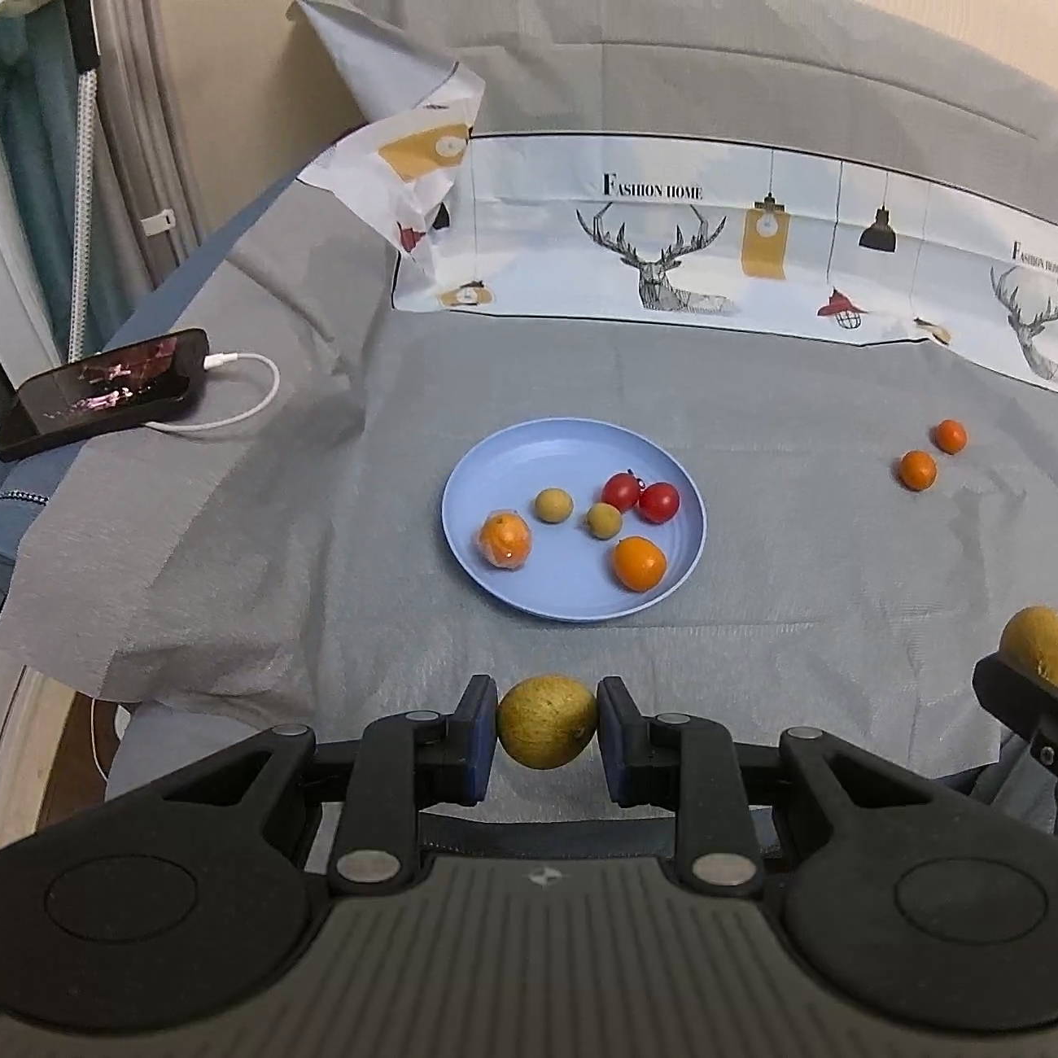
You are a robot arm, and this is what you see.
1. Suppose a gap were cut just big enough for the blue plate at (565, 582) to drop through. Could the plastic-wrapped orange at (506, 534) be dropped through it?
Yes
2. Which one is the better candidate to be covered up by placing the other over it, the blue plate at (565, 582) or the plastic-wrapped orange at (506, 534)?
The plastic-wrapped orange
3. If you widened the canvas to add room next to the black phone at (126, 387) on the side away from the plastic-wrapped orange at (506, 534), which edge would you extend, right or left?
Left
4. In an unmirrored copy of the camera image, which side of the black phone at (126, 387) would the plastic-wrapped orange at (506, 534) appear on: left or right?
Right
